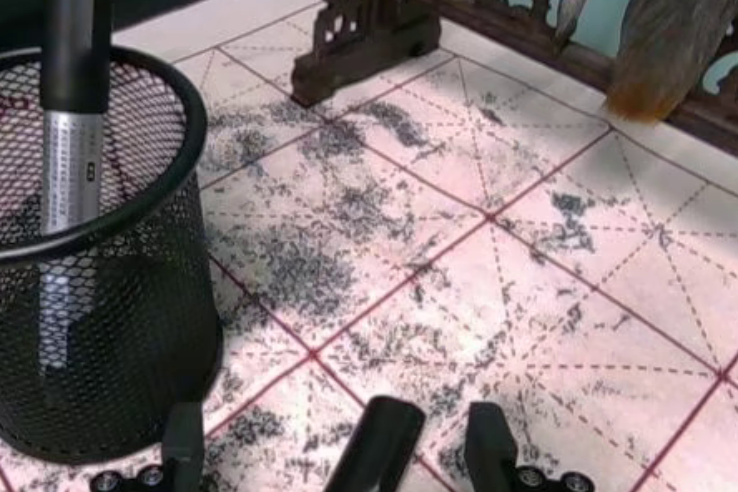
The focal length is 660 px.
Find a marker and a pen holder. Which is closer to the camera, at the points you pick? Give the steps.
Marker: pixel (363, 471), depth ≈ 18.1 cm
Pen holder: pixel (29, 300), depth ≈ 14.9 cm
Depths: 14.9 < 18.1
Answer: pen holder
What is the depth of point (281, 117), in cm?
33.2
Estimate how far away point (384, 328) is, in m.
0.236
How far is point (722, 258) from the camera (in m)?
0.261
